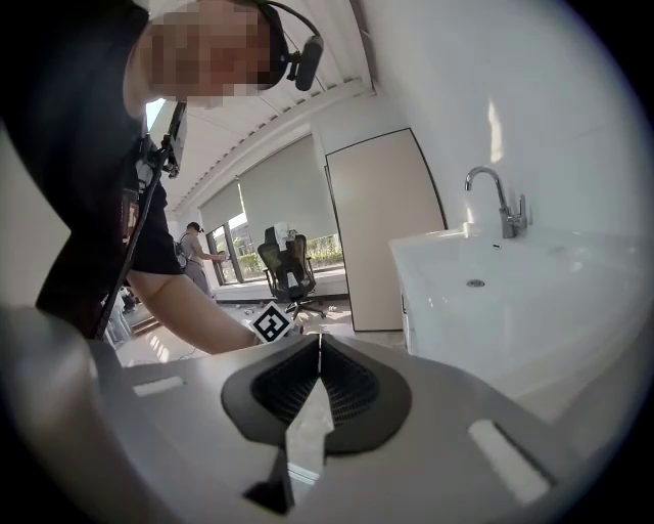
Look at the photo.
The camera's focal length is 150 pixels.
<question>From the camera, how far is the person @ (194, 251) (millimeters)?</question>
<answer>1961 mm</answer>
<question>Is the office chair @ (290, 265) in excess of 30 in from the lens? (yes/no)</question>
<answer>Yes</answer>
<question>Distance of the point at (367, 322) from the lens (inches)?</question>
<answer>53.1 in</answer>
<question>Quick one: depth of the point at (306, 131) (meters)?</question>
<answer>1.996 m</answer>
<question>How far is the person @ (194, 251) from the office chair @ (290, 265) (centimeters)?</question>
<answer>163.4 cm</answer>
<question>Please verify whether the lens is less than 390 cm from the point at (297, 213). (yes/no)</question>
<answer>Yes</answer>
